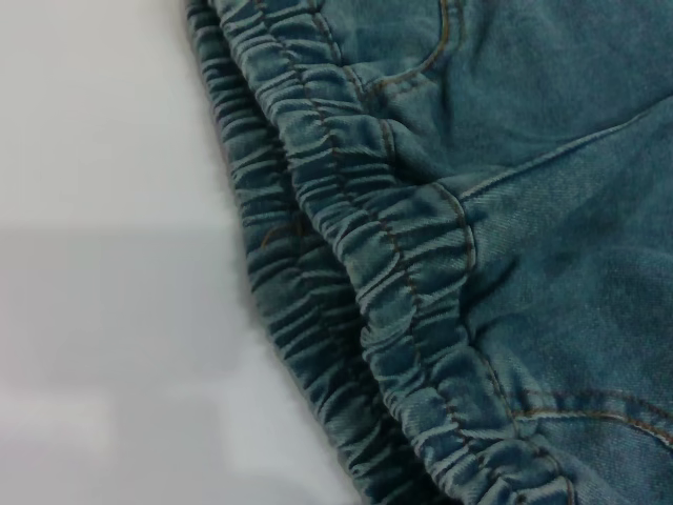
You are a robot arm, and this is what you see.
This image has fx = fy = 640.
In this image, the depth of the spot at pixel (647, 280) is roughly 9.4 inches.
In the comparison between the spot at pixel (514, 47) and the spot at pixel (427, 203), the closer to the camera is the spot at pixel (427, 203).
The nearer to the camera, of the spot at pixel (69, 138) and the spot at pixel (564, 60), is the spot at pixel (69, 138).
